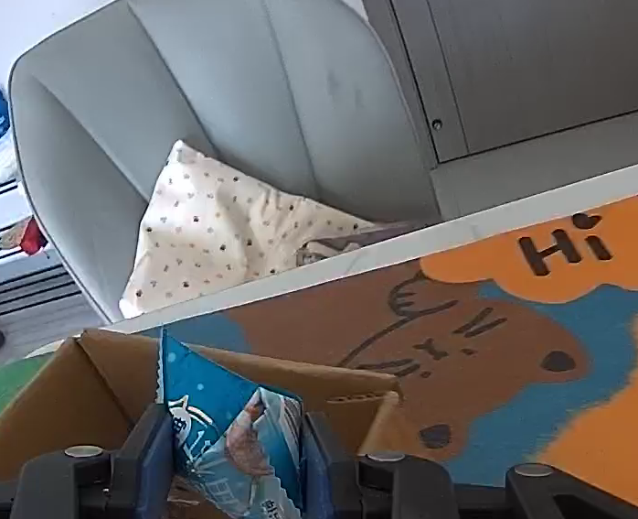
Question: Can you see a blue snack packet?
Answer: Yes

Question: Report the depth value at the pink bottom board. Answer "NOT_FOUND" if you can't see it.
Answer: NOT_FOUND

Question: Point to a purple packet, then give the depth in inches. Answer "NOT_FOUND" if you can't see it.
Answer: NOT_FOUND

